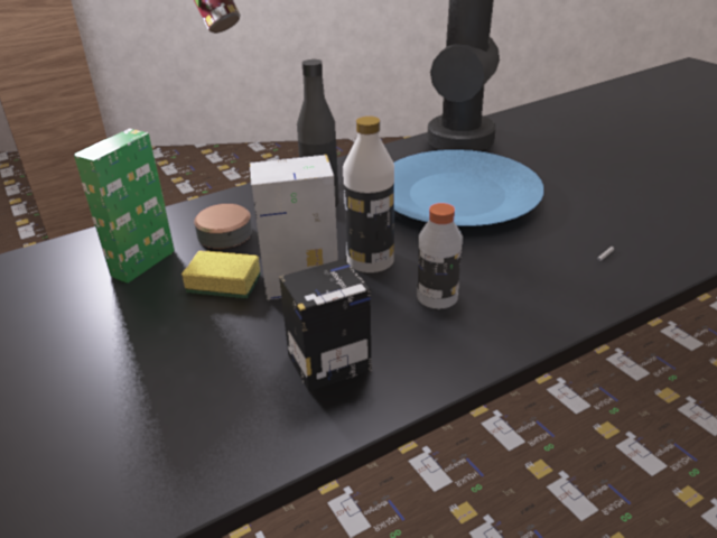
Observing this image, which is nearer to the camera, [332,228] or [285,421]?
[285,421]

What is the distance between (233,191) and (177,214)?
0.11 meters

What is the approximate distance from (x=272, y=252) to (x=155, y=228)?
0.21 metres

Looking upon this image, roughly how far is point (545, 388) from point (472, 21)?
1130mm

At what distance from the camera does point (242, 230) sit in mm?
943

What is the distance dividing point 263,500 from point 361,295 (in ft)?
0.72

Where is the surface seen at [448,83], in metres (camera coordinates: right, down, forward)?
(0.159, -0.328, 1.142)

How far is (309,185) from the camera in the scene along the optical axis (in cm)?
75.7

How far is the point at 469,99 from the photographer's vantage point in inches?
45.83

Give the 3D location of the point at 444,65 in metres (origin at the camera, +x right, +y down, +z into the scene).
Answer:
(0.149, -0.356, 1.128)

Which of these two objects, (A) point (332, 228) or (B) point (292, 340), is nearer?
(B) point (292, 340)

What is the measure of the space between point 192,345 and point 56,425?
0.568ft

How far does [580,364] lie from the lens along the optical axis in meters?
1.93

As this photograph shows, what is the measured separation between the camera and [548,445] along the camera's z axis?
168.5 cm

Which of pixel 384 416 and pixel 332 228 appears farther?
pixel 332 228

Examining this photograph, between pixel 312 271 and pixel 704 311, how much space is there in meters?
1.86

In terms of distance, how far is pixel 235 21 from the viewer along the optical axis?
133.1cm

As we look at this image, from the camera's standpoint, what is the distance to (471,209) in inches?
40.03

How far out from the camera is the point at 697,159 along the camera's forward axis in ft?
3.76

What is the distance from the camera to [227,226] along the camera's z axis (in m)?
0.93

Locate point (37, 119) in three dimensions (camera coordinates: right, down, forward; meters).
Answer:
(-1.173, -0.547, 2.277)
